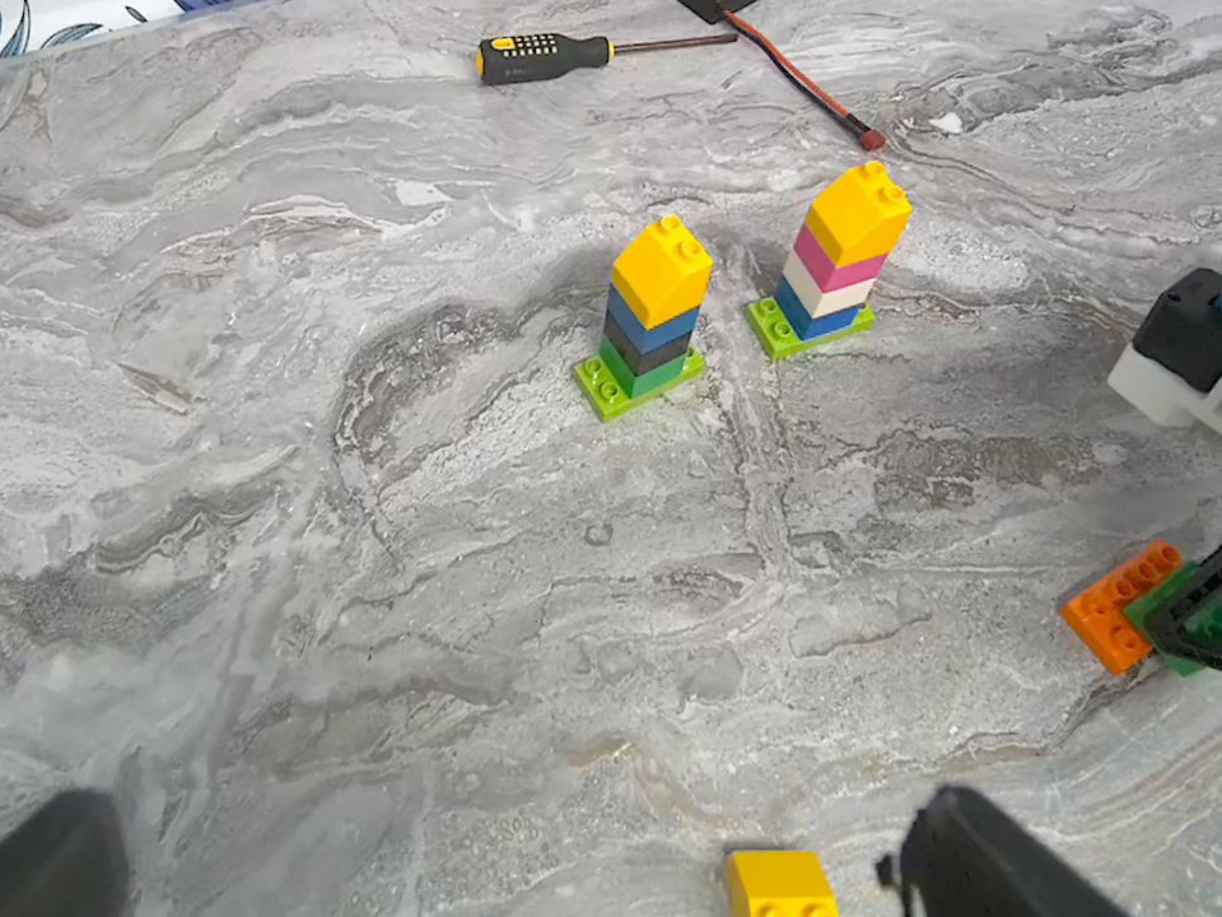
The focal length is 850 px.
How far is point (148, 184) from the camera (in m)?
0.54
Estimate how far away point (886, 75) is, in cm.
60.7
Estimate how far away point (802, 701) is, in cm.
37.2
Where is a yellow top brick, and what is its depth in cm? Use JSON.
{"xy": [660, 274], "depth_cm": 38.6}
